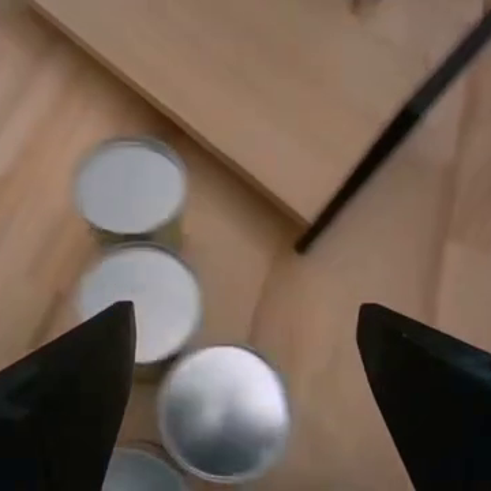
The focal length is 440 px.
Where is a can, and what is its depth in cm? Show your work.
Location: (222, 408)
Opposite edges: (158, 414), (288, 414)
Span in pixels = 288 - 158 = 130 px
Physical span ≈ 6.6 cm
Depth = focal length · physical span / span in pixels = 440 · 6.6 / 130 = 22.3 cm
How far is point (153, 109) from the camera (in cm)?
39.9
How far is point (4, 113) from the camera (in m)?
0.377
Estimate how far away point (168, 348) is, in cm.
23.3
